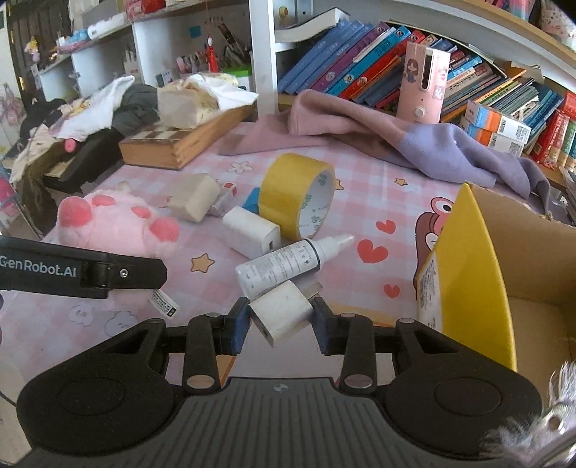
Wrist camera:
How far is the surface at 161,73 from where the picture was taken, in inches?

25.6 in

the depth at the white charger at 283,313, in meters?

0.124 m

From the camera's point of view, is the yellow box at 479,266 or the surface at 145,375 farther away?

the yellow box at 479,266

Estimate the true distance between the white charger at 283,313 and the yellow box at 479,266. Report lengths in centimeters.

11.6 cm

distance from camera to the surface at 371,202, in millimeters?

331 mm

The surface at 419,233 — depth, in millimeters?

291 mm

